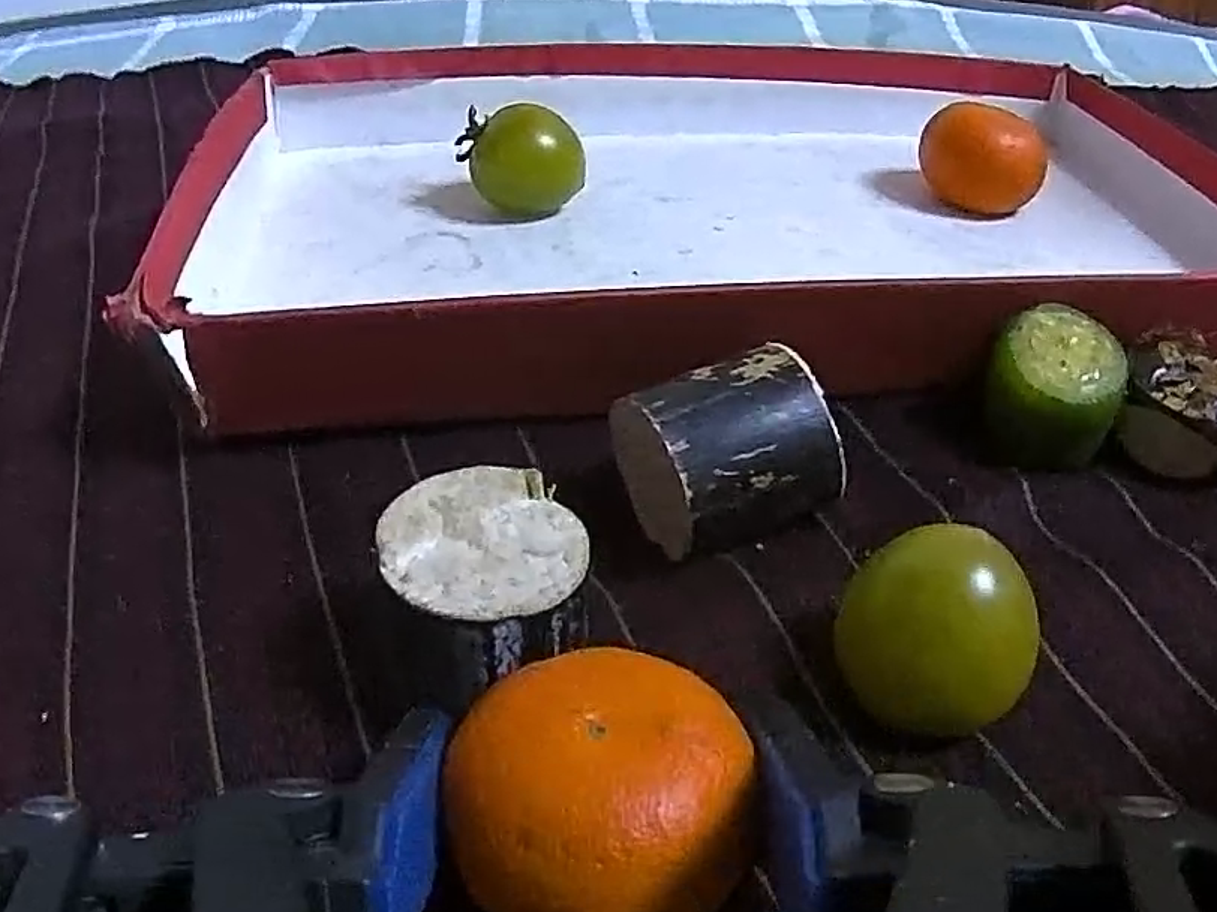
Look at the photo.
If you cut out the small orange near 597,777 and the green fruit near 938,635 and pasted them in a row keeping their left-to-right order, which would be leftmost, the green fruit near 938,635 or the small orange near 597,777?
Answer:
the small orange
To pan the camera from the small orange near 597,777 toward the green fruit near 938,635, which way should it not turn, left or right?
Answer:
left
